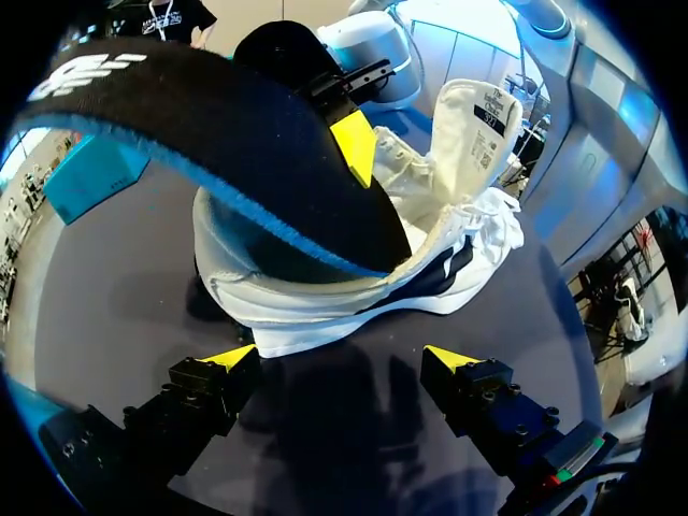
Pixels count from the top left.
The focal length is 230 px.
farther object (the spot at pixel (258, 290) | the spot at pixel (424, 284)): spot at pixel (424, 284)
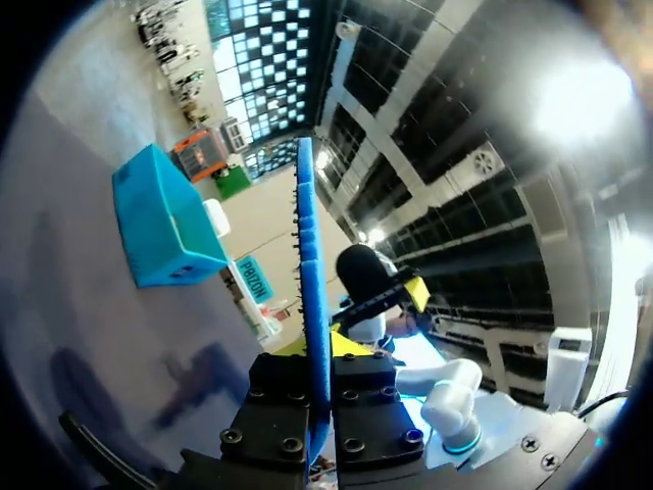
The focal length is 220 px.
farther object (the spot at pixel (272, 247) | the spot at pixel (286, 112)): spot at pixel (286, 112)
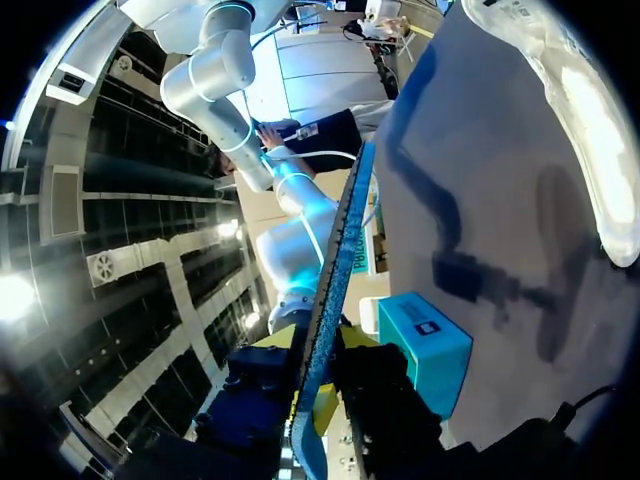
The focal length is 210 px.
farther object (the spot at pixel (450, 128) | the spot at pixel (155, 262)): spot at pixel (155, 262)
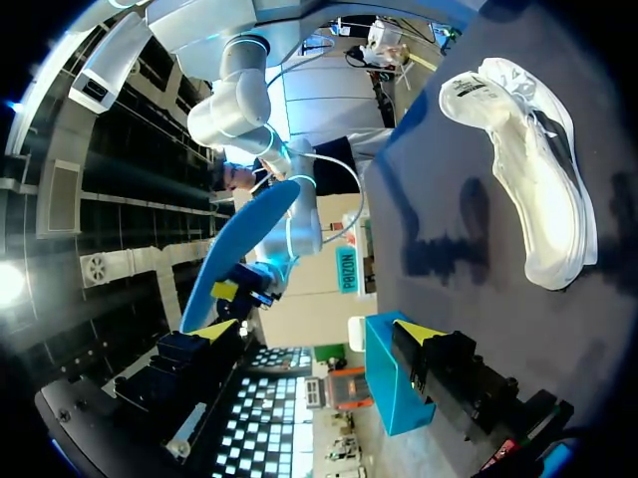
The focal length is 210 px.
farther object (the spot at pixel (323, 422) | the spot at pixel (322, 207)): spot at pixel (323, 422)
